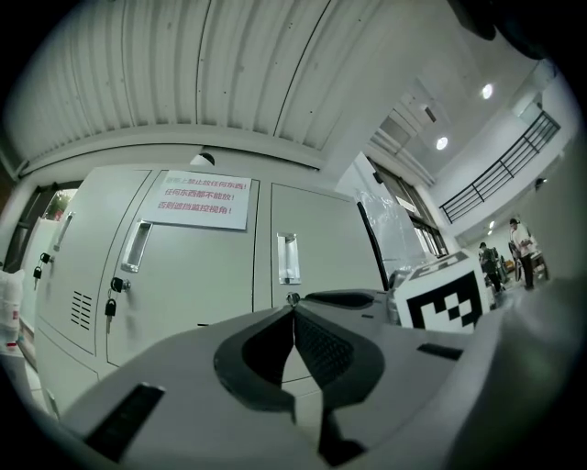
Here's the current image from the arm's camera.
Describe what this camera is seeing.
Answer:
A fisheye view past dark gripper fingers shows pale metal cabinets with a paper notice on them, a black-and-white marker to the right, and people in the background.
please estimate depth for the recessed handle at x=287, y=256
Answer:
Around 273 millimetres
Which sits further from the lens, the point at x=199, y=182 or the round lock at x=291, y=297?
Answer:
The point at x=199, y=182
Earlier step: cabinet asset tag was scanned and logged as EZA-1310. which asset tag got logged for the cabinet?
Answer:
The cabinet's asset tag was logged as EZA-1310.
Is distance camera to the white sign at x=197, y=199 smaller than 400 millimetres?
Answer:
Yes
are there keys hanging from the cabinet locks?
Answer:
Yes, keys are hanging from locks on the cabinet doors.
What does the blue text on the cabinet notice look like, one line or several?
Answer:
Several lines, but the text is red.
